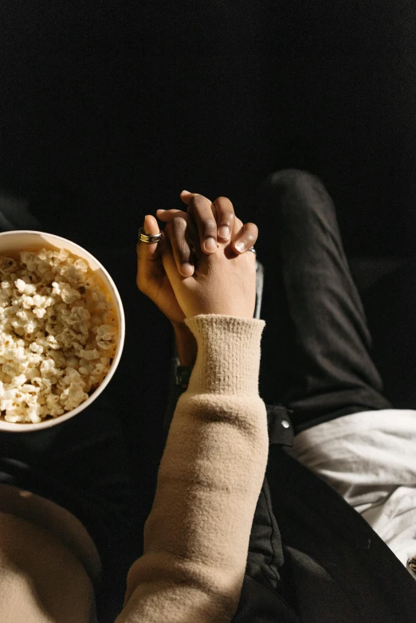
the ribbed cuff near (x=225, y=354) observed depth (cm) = 54.9
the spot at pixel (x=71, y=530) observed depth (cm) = 62.3
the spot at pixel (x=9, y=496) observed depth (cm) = 61.9
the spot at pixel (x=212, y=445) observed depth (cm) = 52.5
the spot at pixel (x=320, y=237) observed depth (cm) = 81.1
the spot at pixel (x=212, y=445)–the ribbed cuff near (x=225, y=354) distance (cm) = 8.7
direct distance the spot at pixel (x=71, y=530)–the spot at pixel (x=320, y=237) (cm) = 50.0
